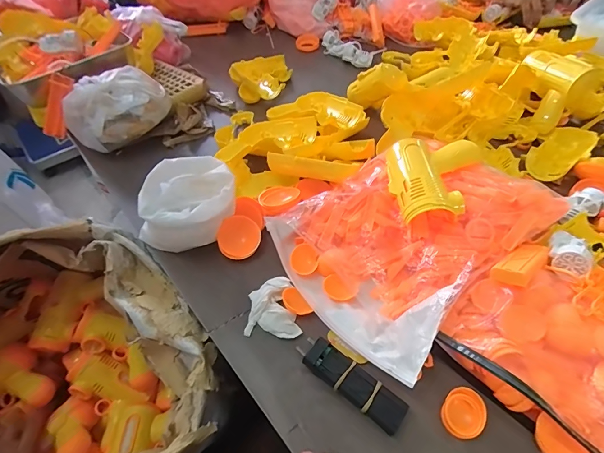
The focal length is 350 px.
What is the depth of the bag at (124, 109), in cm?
60.8
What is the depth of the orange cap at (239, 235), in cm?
46.0
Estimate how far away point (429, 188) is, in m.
0.41
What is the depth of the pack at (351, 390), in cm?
35.3
